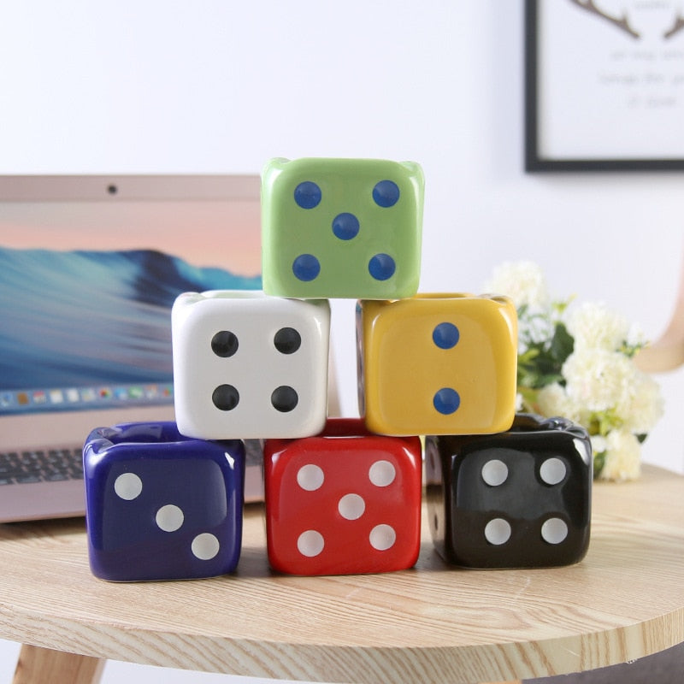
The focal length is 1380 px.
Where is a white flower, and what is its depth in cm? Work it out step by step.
Location: (520, 284)
Endpoints: (492, 274), (548, 294)
Size in pixels = √((548 − 492)² + (294 − 274)²) = 59 px
Actual size ≈ 4.7 cm
Distance from the camera = focal length × actual size / size in pixels = 1380 × 4.7 / 59 = 109.9 cm
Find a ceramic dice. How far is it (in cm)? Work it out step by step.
Location: (512, 494)
Endpoints: (428, 510), (591, 480)
Size in pixels = √((591 − 428)² + (510 − 480)²) = 166 px
Actual size ≈ 9.8 cm
Distance from the camera = focal length × actual size / size in pixels = 1380 × 9.8 / 166 = 81.5 cm
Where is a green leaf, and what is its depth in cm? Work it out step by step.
Location: (562, 344)
Endpoints: (561, 365), (562, 323)
Size in pixels = √((562 − 561)² + (365 − 323)²) = 42 px
Actual size ≈ 3.3 cm
Distance from the camera = focal length × actual size / size in pixels = 1380 × 3.3 / 42 = 108.4 cm
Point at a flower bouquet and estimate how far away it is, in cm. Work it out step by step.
Location: (581, 369)
Endpoints: (508, 263), (639, 472)
Size in pixels = √((639 − 508)² + (472 − 263)²) = 247 px
Actual size ≈ 18.5 cm
Distance from the camera = focal length × actual size / size in pixels = 1380 × 18.5 / 247 = 103.4 cm
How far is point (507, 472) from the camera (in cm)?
81.4
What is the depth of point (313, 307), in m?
0.812
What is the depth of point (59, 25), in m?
1.445
